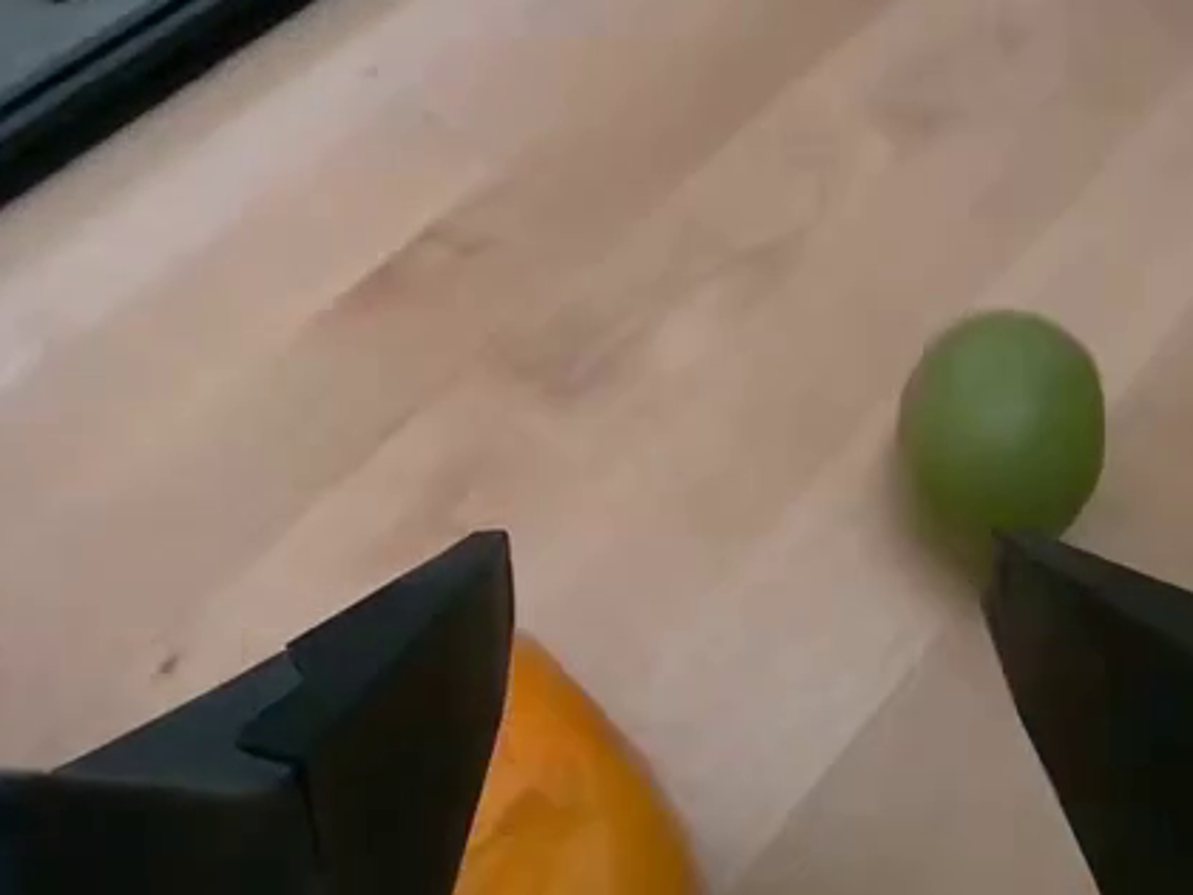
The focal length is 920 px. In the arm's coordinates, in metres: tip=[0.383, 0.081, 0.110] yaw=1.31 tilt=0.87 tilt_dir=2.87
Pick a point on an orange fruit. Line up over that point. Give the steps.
Orange fruit: pixel (569, 831)
Spot straight below the gripper: (699, 755)
Gap right in the picture ≈ -0.024 m
Gap up in the picture ≈ -0.021 m
Picture right, in the arm's axes = (cos(yaw), sin(yaw)) = (cos(1.31), sin(1.31)) = (0.258, 0.966)
Picture up, in the arm's axes = (-sin(yaw), cos(yaw)) = (-0.966, 0.258)
Move = gap right × picture right + gap up × picture up = -0.024 × (0.258, 0.966) + (-0.021) × (-0.966, 0.258) = (0.014, -0.029) m
New position = tip + move = (0.383, 0.081) + (0.014, -0.029) = (0.397, 0.052) m
Distance to move = √(0.014² + (-0.029)²) = 0.032 m
Already lined up (within 0.02 m)? 0.032 ≥ 0.02, so no
